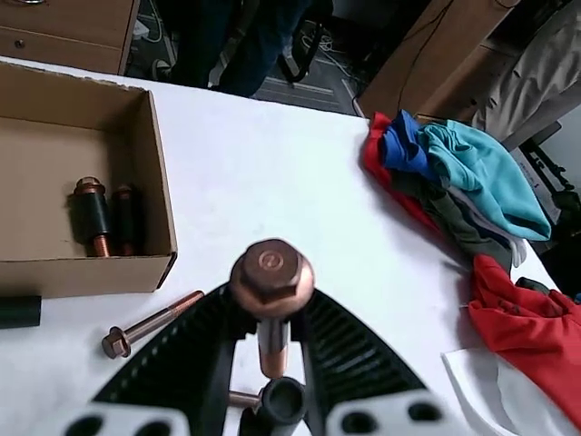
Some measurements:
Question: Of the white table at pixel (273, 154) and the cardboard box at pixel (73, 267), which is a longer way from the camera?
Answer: The white table.

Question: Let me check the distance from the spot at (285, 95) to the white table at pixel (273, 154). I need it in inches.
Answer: 66.7 inches.

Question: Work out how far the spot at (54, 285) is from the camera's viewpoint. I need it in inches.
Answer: 9.8 inches.

